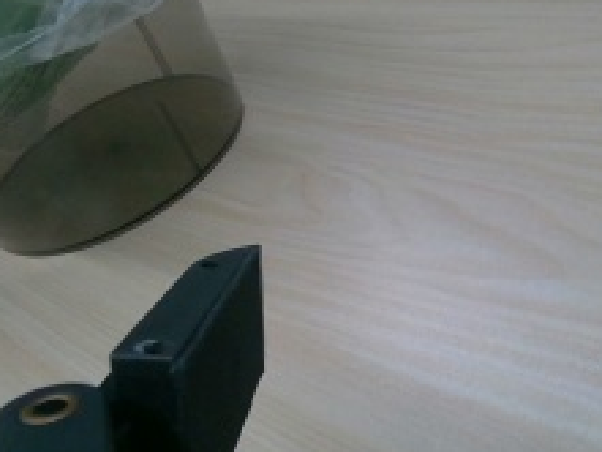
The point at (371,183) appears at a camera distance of 23.7 cm.
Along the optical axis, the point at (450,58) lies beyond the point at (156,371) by 21.2 cm.
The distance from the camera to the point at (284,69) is 33.4 cm.
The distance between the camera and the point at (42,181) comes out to 25.4 cm.
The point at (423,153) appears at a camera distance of 23.8 cm.
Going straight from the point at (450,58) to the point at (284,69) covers 9.6 cm.
